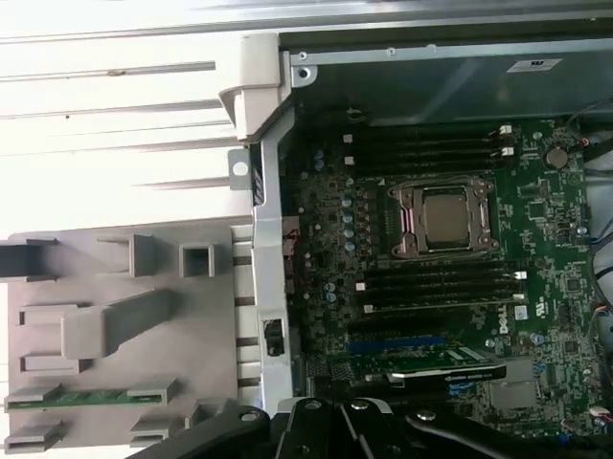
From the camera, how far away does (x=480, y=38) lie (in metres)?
0.22

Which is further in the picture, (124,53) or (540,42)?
(124,53)

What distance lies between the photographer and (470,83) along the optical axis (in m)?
0.28

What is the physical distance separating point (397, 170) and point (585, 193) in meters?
0.19

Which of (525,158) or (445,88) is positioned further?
(525,158)

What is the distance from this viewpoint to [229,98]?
222mm

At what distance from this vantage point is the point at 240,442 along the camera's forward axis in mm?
99

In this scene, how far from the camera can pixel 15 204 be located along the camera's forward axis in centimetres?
37.1

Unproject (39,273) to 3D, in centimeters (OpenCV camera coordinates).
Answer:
(-25.4, 3.6, 36.0)

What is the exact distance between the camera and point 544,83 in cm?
28.6

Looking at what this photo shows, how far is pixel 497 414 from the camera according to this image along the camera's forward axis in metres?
0.36

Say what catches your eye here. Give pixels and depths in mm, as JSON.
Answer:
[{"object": "pale slatted metal table", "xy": [114, 95], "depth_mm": 376}, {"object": "square metal-framed CPU socket", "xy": [442, 218], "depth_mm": 356}]

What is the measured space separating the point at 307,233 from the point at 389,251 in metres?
0.08

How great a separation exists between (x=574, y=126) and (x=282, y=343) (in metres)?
0.36

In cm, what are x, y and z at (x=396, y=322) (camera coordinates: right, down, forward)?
(8.5, 8.2, 35.5)

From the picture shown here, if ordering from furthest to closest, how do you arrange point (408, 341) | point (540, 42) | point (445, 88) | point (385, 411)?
point (408, 341)
point (445, 88)
point (540, 42)
point (385, 411)

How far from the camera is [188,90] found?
0.38m

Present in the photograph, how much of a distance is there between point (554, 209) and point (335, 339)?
0.807 ft
